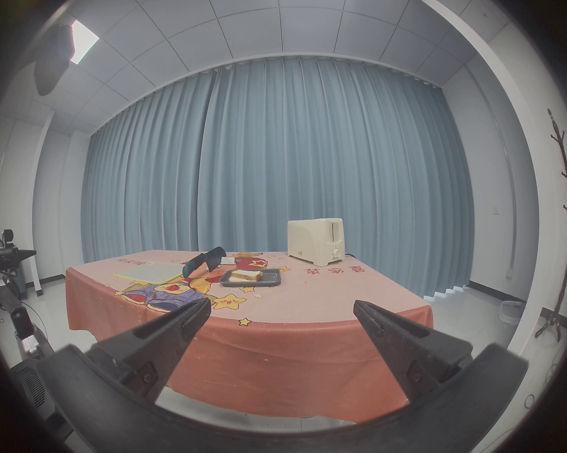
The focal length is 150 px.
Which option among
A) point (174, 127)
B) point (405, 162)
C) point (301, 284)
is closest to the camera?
point (301, 284)

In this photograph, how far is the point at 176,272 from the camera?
41.4 centimetres

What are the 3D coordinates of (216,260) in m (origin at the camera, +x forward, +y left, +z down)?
(0.509, 0.236, 0.119)

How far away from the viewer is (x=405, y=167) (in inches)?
44.96

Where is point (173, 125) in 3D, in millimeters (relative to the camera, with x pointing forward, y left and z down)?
(1286, 1222, -1133)

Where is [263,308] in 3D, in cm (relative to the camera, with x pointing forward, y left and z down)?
(25.2, 3.5, 14.5)

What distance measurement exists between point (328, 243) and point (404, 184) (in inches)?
48.85

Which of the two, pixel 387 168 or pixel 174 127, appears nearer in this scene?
pixel 387 168

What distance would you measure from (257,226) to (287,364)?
1.118 metres

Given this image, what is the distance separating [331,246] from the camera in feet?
1.659

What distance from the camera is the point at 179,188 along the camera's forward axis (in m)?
1.288

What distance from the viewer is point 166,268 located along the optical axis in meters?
0.440

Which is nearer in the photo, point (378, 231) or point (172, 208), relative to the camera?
point (378, 231)

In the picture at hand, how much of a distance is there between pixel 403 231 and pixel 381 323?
152.5 cm

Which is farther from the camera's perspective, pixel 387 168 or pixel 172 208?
pixel 172 208

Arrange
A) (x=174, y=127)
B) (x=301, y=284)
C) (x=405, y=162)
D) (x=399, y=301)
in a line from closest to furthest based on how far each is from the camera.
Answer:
(x=399, y=301), (x=301, y=284), (x=405, y=162), (x=174, y=127)

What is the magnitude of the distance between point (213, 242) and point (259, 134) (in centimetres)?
105.3

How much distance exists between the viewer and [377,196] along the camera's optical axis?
1.173 metres

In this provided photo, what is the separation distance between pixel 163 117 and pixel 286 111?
148.7 centimetres

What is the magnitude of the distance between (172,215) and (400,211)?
2169mm

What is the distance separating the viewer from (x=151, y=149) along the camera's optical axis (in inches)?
52.10

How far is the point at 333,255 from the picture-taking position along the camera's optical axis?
1.655ft

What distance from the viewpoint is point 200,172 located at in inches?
49.34
